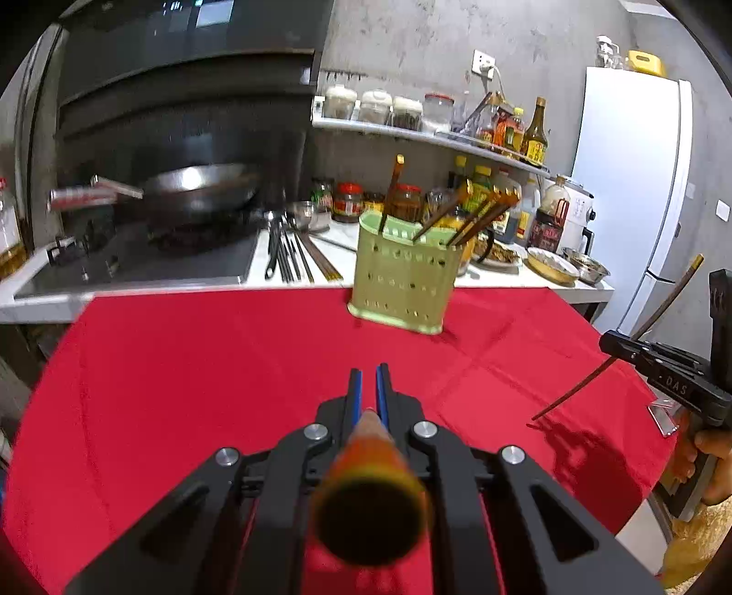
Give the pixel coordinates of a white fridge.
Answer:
[633,183]

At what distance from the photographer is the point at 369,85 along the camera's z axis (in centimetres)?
64.5

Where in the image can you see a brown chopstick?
(369, 500)

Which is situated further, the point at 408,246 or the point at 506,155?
the point at 506,155

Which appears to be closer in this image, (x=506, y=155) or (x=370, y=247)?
(x=370, y=247)

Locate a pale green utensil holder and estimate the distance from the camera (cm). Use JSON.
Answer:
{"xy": [403, 279], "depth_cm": 36.5}

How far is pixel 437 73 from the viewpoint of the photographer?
649 millimetres

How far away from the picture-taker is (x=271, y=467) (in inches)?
2.32

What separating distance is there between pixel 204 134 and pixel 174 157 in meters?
0.111

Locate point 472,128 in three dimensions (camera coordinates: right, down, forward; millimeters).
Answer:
(314, -503, 689)

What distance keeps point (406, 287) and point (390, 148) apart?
1.935 feet

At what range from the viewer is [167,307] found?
35.2cm

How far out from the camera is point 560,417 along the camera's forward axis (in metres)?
0.273

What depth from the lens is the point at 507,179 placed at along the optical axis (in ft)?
2.715

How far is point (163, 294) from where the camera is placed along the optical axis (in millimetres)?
377

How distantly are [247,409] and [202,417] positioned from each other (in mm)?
48

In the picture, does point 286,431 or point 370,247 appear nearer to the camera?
point 286,431

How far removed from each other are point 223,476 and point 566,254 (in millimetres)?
1042

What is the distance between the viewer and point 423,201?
864mm

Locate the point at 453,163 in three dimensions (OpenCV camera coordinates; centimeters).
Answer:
(28.5, -44.3, 82.5)

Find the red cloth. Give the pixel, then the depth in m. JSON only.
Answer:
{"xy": [206, 367], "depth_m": 0.278}
